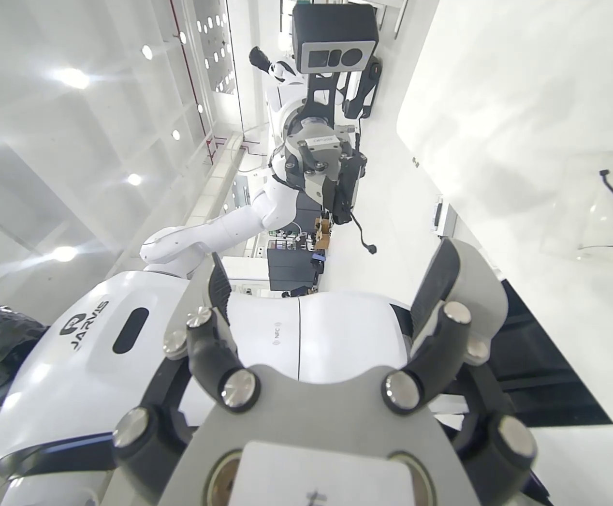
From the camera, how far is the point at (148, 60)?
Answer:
4.61 m
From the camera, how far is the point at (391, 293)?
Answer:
1.97 m
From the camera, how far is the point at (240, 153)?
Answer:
6.83 m
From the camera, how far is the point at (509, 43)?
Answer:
0.26 m
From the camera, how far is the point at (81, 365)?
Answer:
0.33 m
